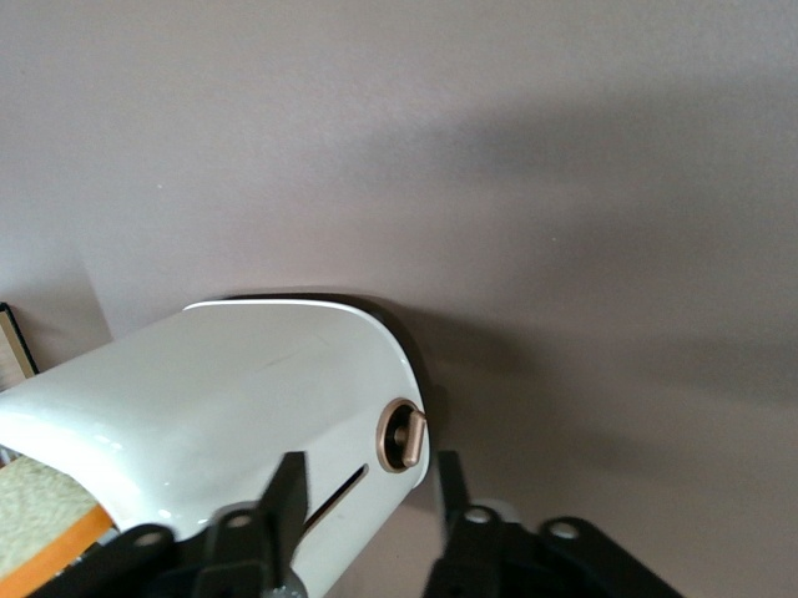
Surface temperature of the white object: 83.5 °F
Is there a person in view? No, nobody is visible.
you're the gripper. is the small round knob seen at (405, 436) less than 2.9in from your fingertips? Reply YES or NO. NO
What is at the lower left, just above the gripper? It is a glossy white curved object, resembling a toaster, with a slot and a copper-coloured lever or knob.
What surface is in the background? A plain greyish-beige surface
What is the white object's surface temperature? The white object's surface temperature is 83.5 °F.
